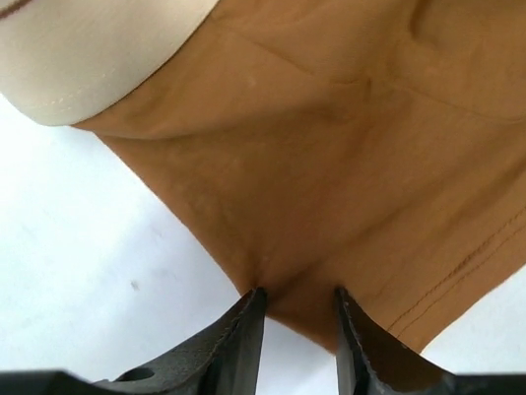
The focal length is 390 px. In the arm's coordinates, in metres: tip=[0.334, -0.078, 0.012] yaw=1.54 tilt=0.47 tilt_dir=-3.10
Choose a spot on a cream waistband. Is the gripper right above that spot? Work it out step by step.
Cream waistband: at (80, 46)
Spot straight below the gripper: (300, 290)
Offset right in the picture ≈ -0.059 m
Offset up in the picture ≈ 0.084 m
Picture right, in the arm's axes = (cos(yaw), sin(yaw)) = (cos(1.54), sin(1.54)) = (0.031, 1.000)
Picture up, in the arm's axes = (-sin(yaw), cos(yaw)) = (-1.000, 0.031)
Move = offset right × picture right + offset up × picture up = -0.059 × (0.031, 1.000) + 0.084 × (-1.000, 0.031) = (-0.086, -0.056) m
Goal = tip + move = (0.334, -0.078) + (-0.086, -0.056) = (0.248, -0.134) m
Distance to move = √((-0.086)² + (-0.056)²) = 0.103 m
Lined up (within 0.02 m)? 0.103 ≥ 0.02, so no
